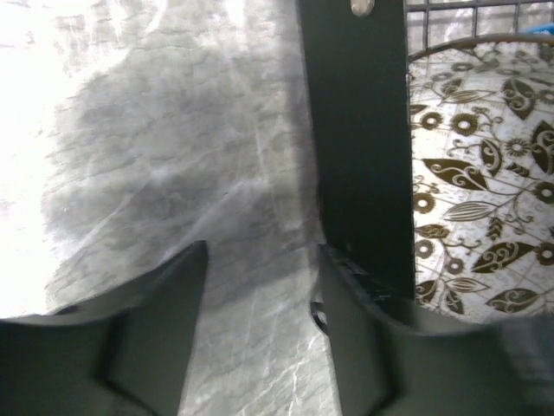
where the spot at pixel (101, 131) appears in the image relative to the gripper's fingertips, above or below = above
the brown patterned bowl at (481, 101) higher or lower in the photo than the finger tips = higher
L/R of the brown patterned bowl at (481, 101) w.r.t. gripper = right
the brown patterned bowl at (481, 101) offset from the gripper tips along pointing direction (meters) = 0.03
